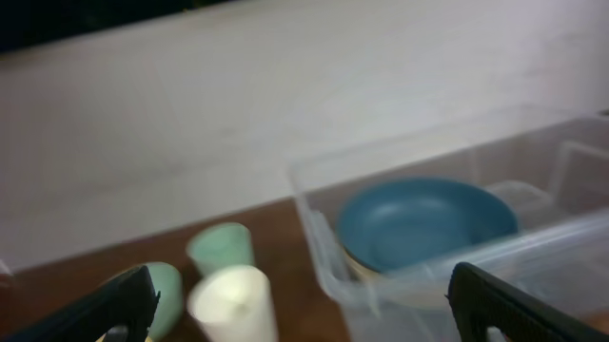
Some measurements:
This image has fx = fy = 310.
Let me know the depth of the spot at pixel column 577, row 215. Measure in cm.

Roughly 42.6 centimetres from the viewpoint.

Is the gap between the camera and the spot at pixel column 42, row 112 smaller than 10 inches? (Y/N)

N

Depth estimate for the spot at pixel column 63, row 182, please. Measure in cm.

Looks like 58.4 centimetres.

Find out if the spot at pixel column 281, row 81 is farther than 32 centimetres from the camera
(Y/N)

Y

